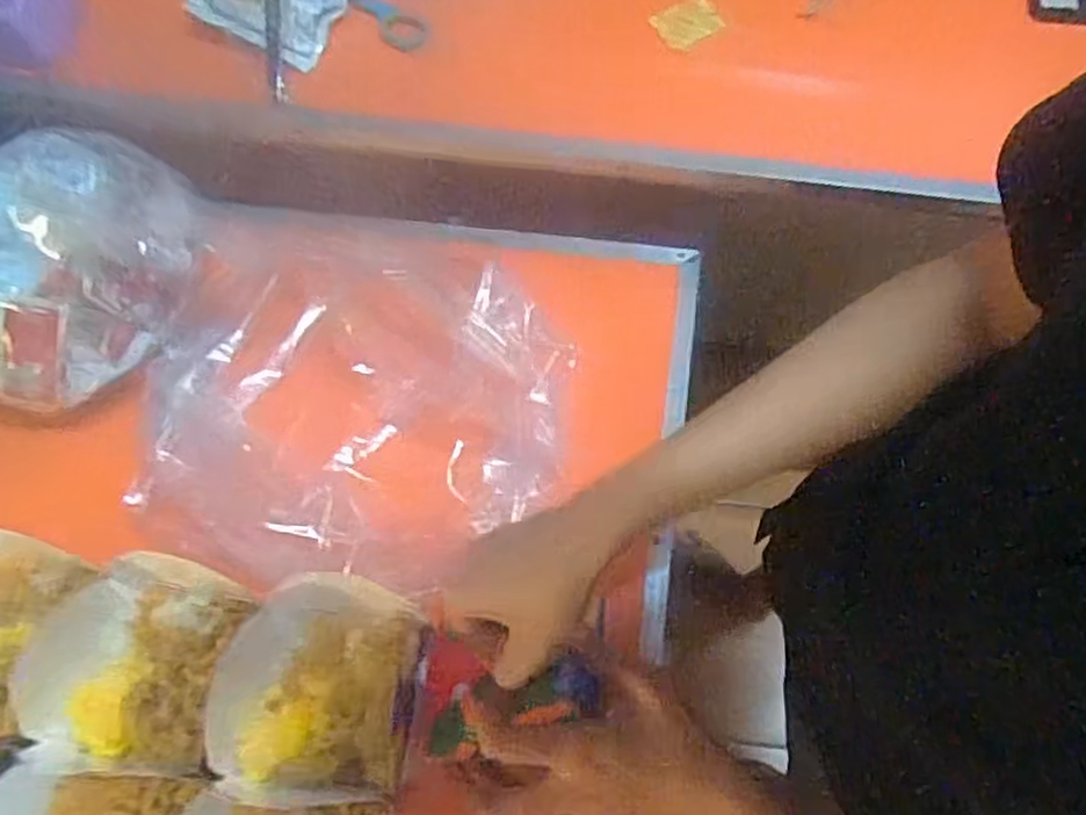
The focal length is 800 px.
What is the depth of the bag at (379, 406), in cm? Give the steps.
Edge pixels: (147, 406), (567, 406)
Actual size: about 30.7 cm
Size in the image = 567 - 147 = 420 px
Distance = focal length * actual size / size in the image = 800 * 30.7 / 420 = 58.5 cm
